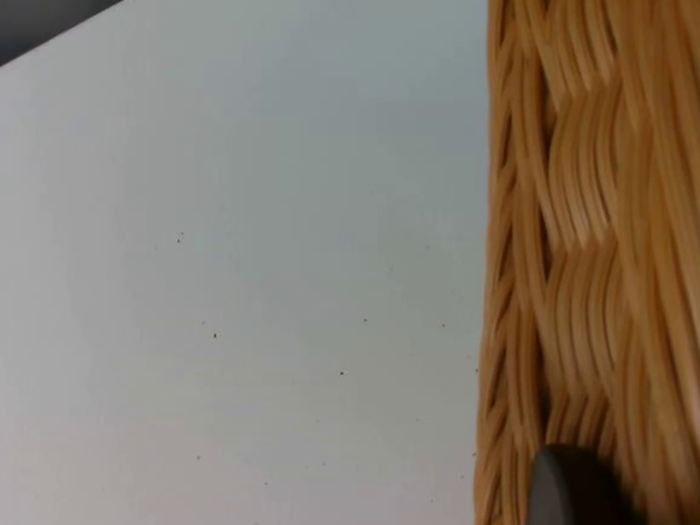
1. What distance is there between the spot at pixel (263, 282) and the spot at pixel (309, 4)?
[a] 23.8 cm
[b] 12.4 cm
[b]
2. Estimate the distance that separates the spot at pixel (430, 39) and the spot at pixel (452, 95).
[a] 4.9 cm
[b] 8.8 cm
[c] 2.8 cm
[c]
3. What distance is there between the spot at pixel (475, 172) and the spot at pixel (472, 255)?
[a] 3.6 cm
[b] 2.2 cm
[c] 1.3 cm
[d] 6.1 cm
[a]
4. depth of the spot at pixel (263, 282)
[a] 28.6 cm
[b] 126.6 cm
[c] 60.2 cm
[d] 13.6 cm
[a]
